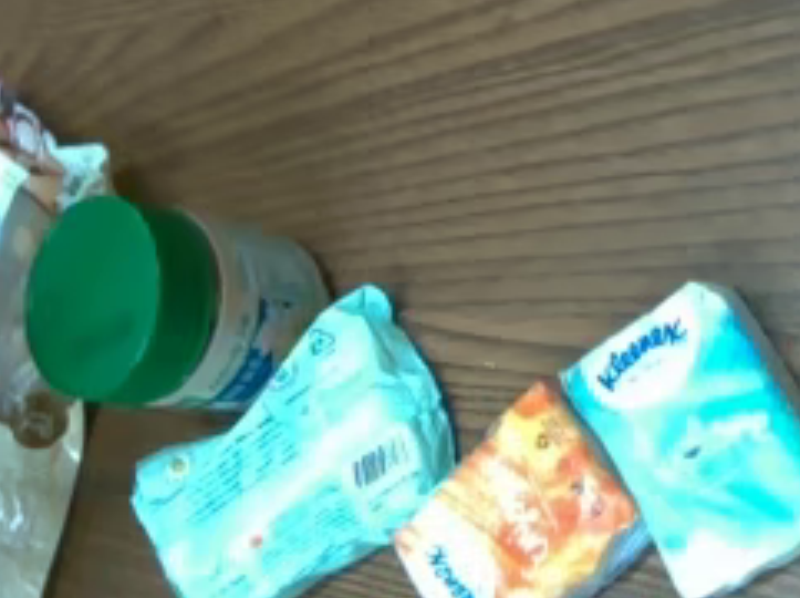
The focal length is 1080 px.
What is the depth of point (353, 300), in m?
0.36
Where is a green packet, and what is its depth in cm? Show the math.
Location: (270, 499)
Opposite edges: (171, 579), (427, 368)
Size in pixels = sqrt((427 - 171)^2 + (579 - 368)^2) = 332 px
Real size: about 11.6 cm
Distance = focal length * real size / size in pixels = 1080 * 11.6 / 332 = 37.7 cm
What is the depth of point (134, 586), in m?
0.43
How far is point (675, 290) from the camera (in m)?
0.32
